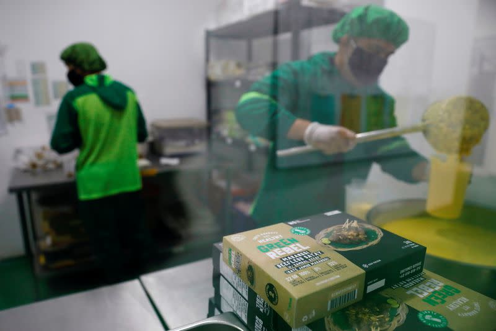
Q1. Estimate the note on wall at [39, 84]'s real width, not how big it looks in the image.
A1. 0.11 meters

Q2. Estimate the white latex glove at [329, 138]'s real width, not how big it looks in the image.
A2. 0.09 meters

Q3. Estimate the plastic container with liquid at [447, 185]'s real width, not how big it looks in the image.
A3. 0.10 meters

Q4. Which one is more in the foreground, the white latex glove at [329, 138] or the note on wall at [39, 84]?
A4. the white latex glove

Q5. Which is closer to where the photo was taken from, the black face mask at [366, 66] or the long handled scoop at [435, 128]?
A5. the long handled scoop

